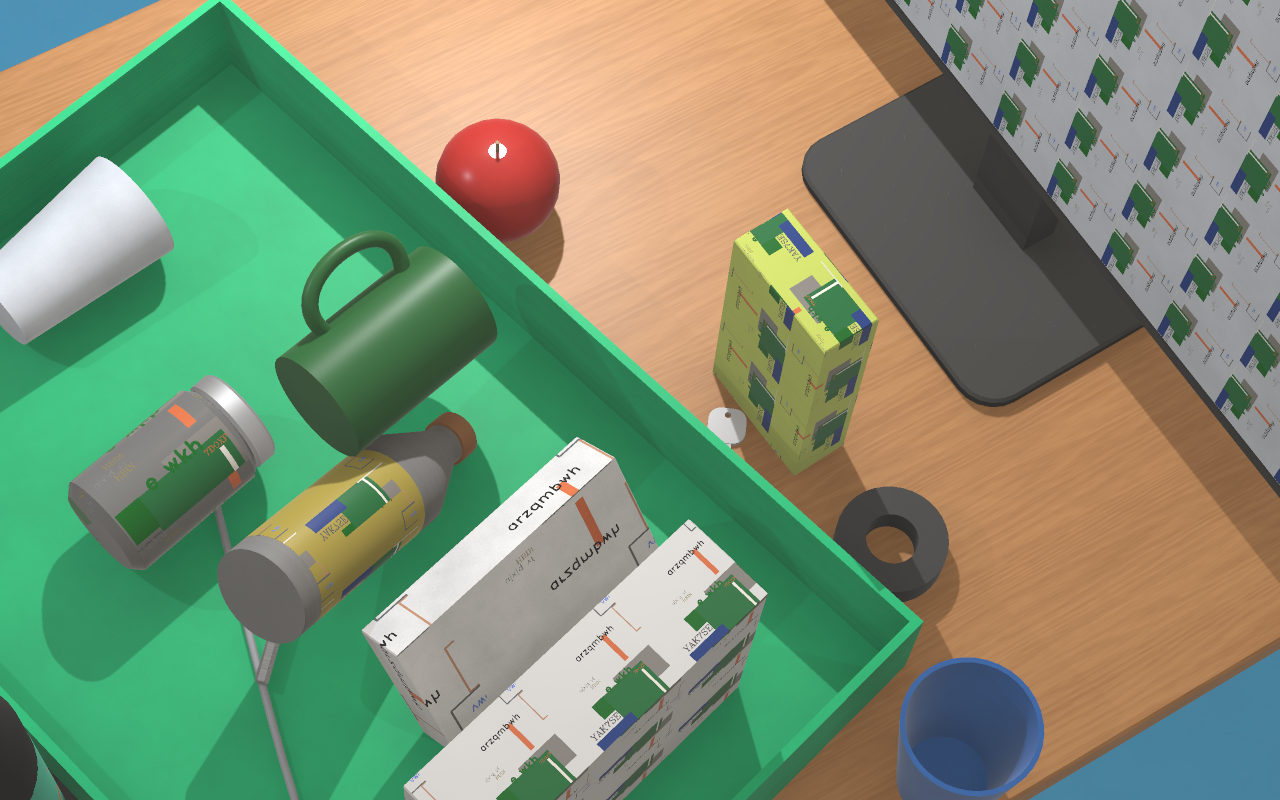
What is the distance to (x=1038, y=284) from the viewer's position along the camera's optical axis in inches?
62.43

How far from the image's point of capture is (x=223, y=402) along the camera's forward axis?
1.455m

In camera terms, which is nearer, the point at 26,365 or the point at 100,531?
the point at 100,531

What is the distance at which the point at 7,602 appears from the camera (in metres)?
1.469

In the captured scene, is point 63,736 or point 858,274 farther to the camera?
point 858,274

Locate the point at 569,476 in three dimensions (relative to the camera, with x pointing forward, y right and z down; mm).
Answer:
(1423, -40, 44)

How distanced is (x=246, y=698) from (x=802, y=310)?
1.302 ft

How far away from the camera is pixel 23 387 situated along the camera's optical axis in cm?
153.0

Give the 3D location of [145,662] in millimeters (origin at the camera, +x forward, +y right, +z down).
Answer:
(1456, -291, 154)

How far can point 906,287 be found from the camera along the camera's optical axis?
1580 millimetres

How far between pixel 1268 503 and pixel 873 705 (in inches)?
11.25

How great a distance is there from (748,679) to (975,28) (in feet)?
1.349

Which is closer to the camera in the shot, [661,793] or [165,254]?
[661,793]

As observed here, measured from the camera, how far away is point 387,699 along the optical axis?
145.3 centimetres

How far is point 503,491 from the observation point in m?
1.514

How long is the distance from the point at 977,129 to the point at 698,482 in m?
0.319

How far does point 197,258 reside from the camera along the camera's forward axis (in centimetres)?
157.4
